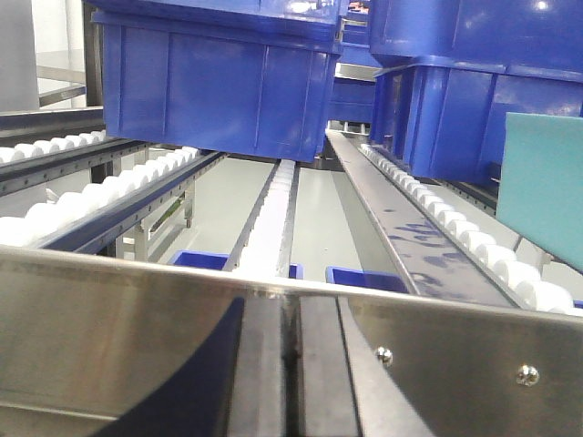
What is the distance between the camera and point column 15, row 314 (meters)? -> around 0.193 m
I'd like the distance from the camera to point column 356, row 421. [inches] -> around 2.7 in
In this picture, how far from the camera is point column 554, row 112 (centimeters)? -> around 63.1 cm
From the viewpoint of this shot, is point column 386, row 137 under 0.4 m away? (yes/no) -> no
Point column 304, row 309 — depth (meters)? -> around 0.100 m
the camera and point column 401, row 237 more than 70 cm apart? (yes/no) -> no
